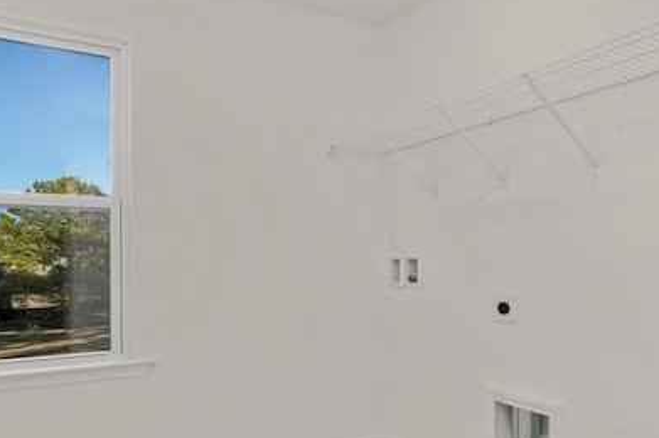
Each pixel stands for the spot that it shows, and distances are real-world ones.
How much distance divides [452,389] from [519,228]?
88 centimetres

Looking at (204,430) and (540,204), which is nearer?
(540,204)

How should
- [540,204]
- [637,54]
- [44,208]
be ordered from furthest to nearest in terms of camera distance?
[44,208] → [540,204] → [637,54]

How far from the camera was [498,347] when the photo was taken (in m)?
2.38

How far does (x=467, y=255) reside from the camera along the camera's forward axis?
8.49ft

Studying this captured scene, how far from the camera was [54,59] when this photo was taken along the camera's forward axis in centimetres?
269

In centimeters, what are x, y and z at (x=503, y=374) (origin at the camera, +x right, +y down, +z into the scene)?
(75, 67, 234)

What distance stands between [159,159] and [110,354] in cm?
91

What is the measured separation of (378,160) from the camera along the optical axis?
10.7 feet

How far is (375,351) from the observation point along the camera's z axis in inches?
124

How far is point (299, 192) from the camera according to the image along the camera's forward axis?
9.93ft

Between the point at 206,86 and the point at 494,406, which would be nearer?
the point at 494,406

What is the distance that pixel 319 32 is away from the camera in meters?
3.15

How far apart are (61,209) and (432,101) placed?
1.76 metres

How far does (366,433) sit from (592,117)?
2035 mm

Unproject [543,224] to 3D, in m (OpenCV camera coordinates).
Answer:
(0.85, 0.02, 2.19)

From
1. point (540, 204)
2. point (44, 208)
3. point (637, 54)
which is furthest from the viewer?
point (44, 208)

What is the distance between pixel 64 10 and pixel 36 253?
102cm

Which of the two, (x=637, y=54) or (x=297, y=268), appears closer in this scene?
(x=637, y=54)

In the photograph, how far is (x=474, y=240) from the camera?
2.55 m

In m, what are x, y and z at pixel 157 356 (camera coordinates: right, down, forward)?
(-0.77, 0.63, 2.66)

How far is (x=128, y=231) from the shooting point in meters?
2.66

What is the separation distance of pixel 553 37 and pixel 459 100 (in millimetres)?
447
